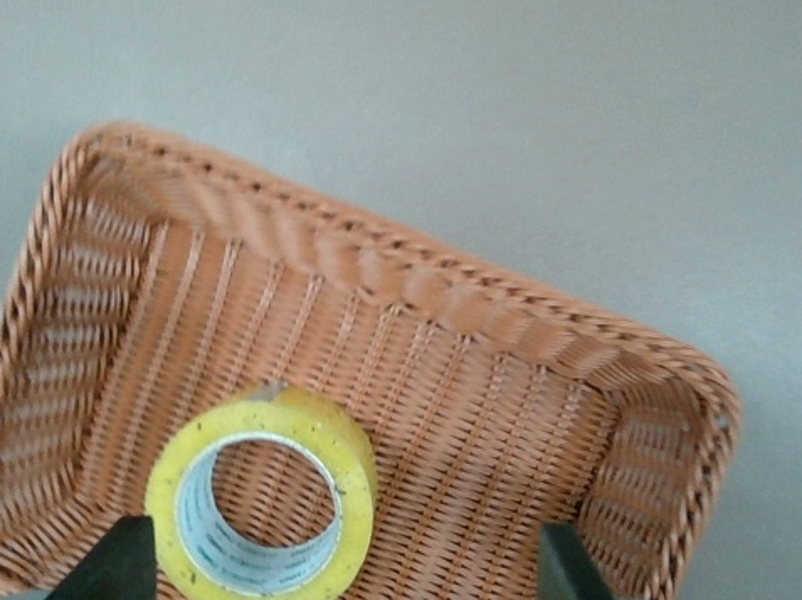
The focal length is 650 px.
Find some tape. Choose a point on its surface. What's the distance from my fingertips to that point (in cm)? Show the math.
Where the fingertips would meet: at (347, 557), depth ≈ 16.4 cm
Tape: at (246, 582), depth ≈ 32.8 cm
Forward = object depth - fingertip depth = 32.8 - 16.4 = 16.4 cm
Right of the fingertips ≈ -6.2 cm
Down from the fingertips ≈ 7.5 cm
Distance = sqrt(forward^2 + right^2 + down^2) = sqrt(16.4^2 + (-6.2)^2 + 7.5^2) = 19.1 cm
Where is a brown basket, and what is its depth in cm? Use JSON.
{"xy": [184, 279], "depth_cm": 36.2}
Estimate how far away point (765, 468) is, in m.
0.36
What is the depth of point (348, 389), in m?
0.36
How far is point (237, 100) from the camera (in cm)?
36.3
